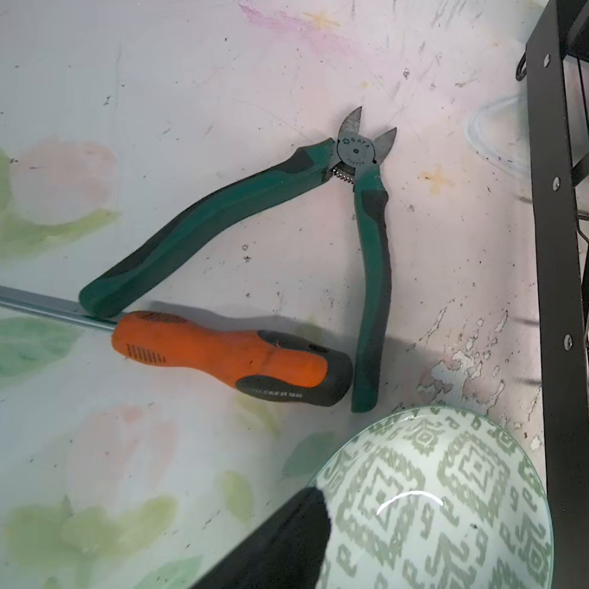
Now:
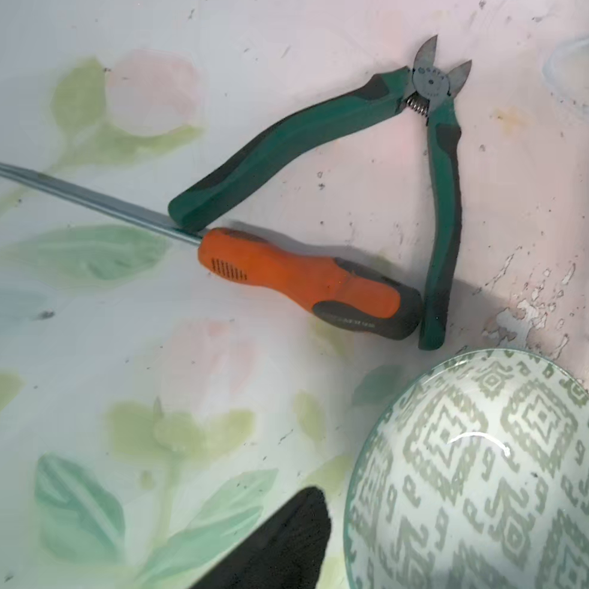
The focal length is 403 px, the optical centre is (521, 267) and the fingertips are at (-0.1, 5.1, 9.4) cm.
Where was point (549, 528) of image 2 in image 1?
[490, 579]
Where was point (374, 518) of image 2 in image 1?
out of view
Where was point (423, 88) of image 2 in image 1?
[348, 157]
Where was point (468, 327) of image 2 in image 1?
[403, 384]
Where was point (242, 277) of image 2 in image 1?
[161, 360]
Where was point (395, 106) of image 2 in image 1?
[321, 176]
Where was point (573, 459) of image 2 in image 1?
[509, 506]
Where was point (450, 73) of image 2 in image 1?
[375, 141]
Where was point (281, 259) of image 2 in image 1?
[203, 338]
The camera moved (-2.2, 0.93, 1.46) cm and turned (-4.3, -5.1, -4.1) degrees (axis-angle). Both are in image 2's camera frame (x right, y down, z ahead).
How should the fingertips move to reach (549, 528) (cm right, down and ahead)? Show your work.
Match in image 1: (490, 579)
Lens distortion: small
Without the rotation = (490, 579) rotated by (4.3, 5.1, 4.1) degrees = (507, 530)
Disparity in x = 507 - 549 = -42 px
Pixels from centre = 507 - 521 = -14 px
Depth = (focal length * move right - pixels from centre * move ahead) / disparity = (403 * (-2.2) - (-14) * 1.46) / (-42) = (-886.6 - (-20.44)) / (-42) = -866.16 / (-42) = 20.6 cm
Right of the camera ≈ 1.5 cm
Down from the camera ≈ 12.3 cm
From the fingertips = (right, down, depth) - fingertips = (1.5, 12.3, 20.6) - (-0.1, 5.1, 9.4) = (1.6, 7.2, 11.2) cm
Between the fingers? no
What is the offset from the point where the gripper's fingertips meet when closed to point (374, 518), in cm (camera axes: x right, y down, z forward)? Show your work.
Match in image 1: out of view, so can't triangulate
Depth ≈ 17.2 cm
Right of the camera ≈ -6.2 cm
Down from the camera ≈ 9.9 cm
From the fingertips = (right, down, depth) - fingertips = (-6.2, 9.9, 17.2) - (-0.1, 5.1, 9.4) = (-6.1, 4.8, 7.8) cm
Between the fingers? no
